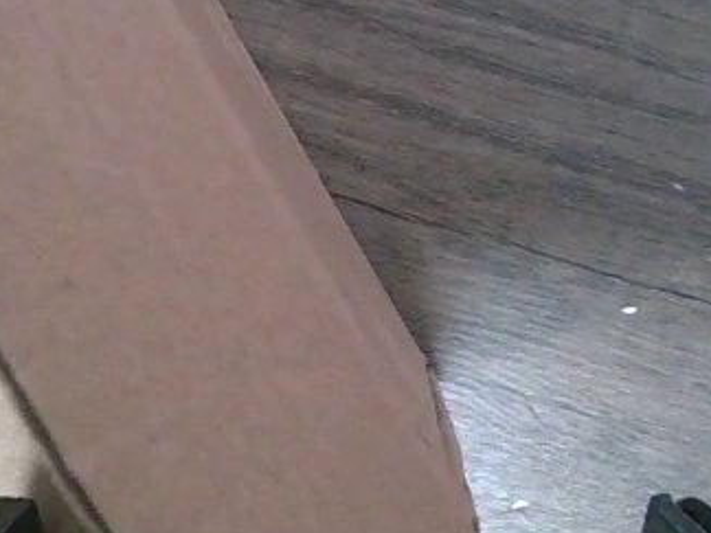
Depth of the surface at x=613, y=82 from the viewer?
~18.1 centimetres.
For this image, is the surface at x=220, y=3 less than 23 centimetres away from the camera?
Yep.
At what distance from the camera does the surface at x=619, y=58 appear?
~18.0 centimetres.
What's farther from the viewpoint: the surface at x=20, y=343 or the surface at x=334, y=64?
The surface at x=334, y=64.
